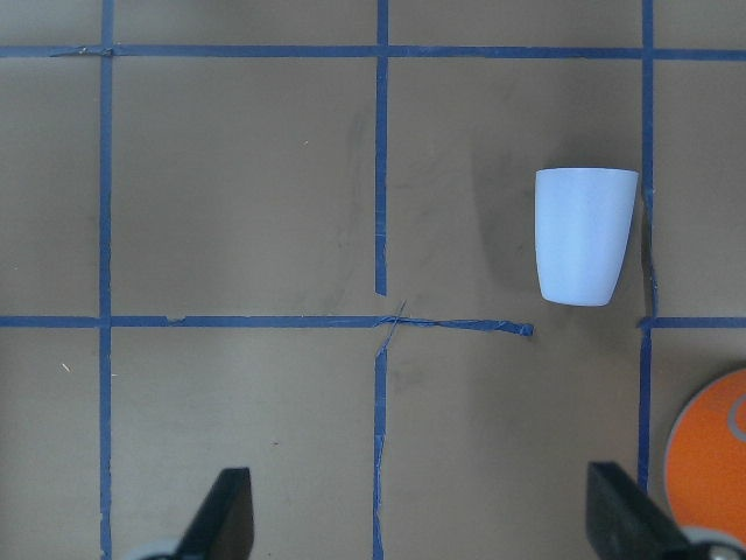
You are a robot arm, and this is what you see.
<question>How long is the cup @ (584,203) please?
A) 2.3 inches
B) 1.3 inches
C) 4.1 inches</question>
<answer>C</answer>
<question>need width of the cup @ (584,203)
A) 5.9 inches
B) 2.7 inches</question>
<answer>B</answer>
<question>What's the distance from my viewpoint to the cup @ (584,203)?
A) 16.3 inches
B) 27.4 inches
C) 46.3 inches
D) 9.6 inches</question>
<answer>A</answer>
